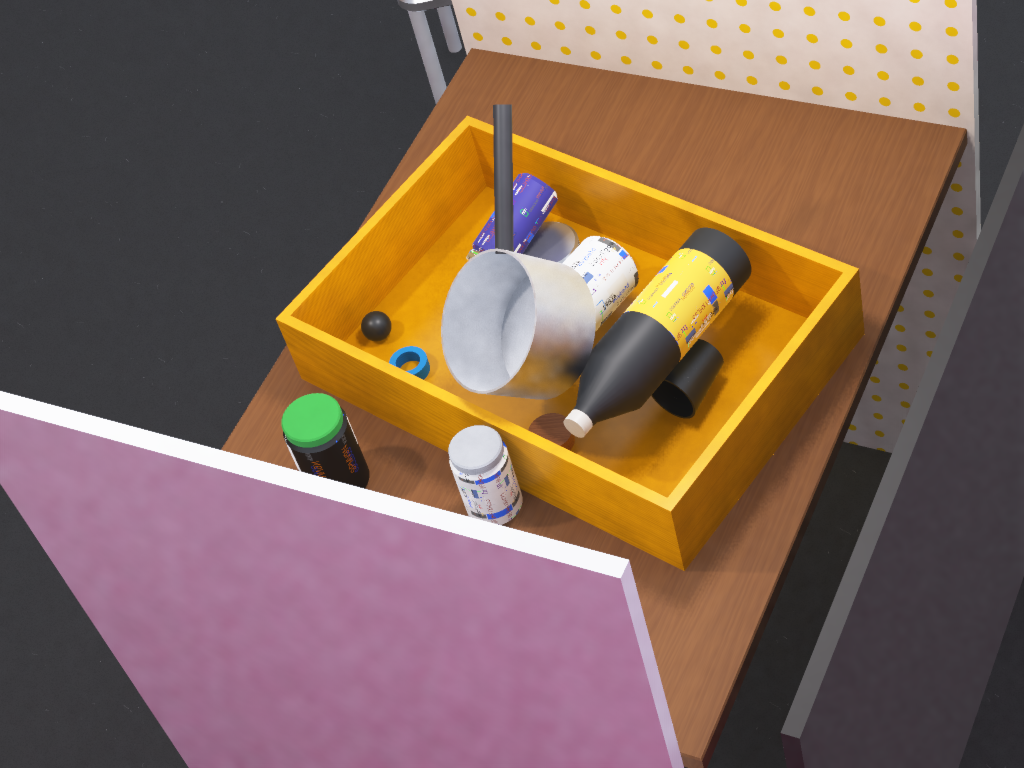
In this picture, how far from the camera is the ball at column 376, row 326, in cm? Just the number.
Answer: 257
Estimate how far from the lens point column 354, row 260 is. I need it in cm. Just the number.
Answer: 256
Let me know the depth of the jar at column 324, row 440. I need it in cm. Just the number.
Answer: 235
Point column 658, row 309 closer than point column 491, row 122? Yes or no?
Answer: Yes
